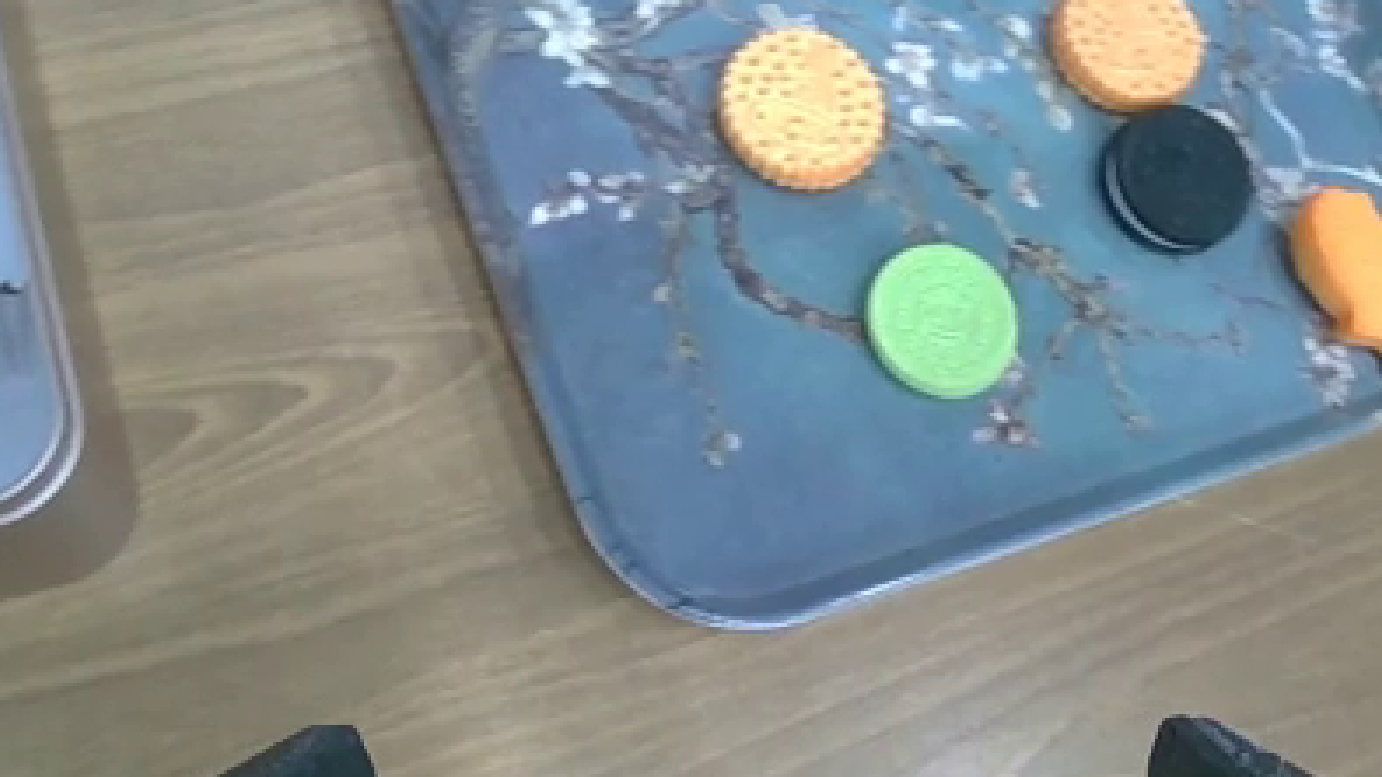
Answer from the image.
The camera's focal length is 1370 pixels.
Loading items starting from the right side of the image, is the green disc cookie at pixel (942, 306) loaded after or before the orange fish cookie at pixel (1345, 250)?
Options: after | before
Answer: after
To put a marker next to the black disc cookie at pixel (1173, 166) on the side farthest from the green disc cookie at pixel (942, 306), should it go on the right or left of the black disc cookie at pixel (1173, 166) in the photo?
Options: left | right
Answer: right
